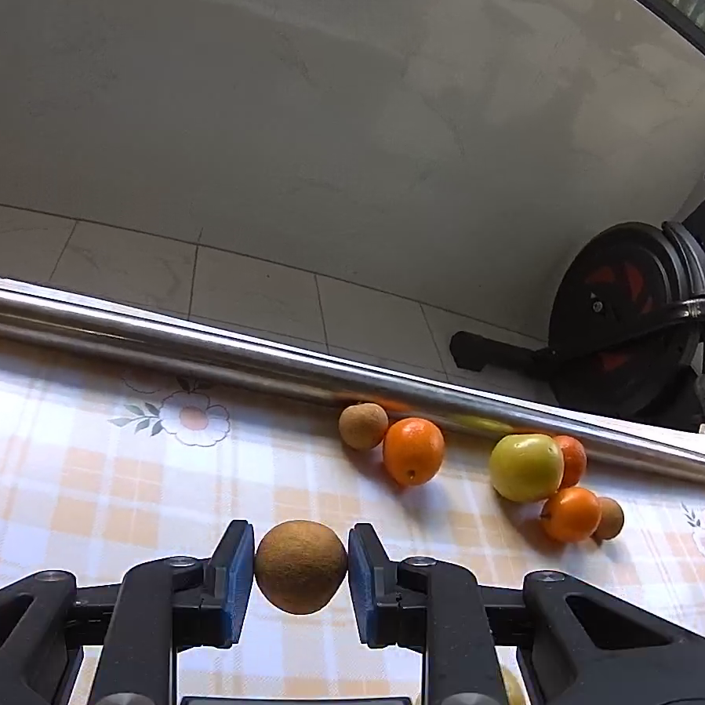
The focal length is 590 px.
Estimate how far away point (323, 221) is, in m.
1.336
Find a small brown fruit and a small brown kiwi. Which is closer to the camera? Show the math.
Small brown fruit: pixel (611, 512), depth ~ 34.7 cm
Small brown kiwi: pixel (301, 558), depth ~ 12.7 cm
Depths: 12.7 < 34.7
Closer to the camera: small brown kiwi
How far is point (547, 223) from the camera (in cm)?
135.3
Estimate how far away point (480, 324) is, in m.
1.557
